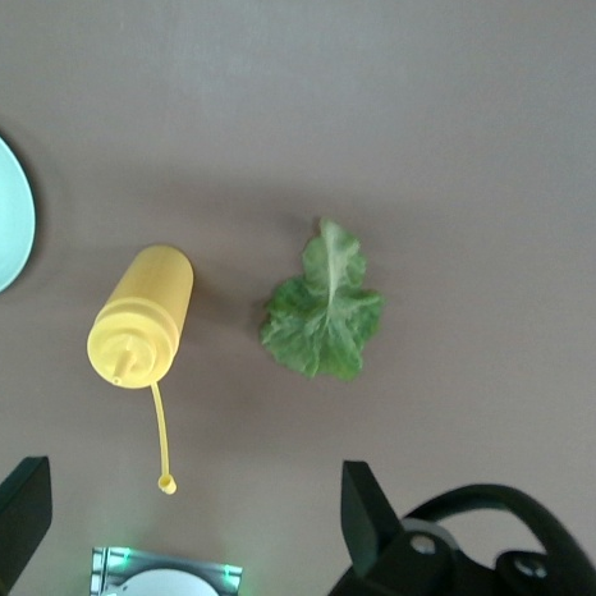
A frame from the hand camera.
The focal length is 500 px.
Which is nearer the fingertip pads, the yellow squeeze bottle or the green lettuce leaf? The yellow squeeze bottle
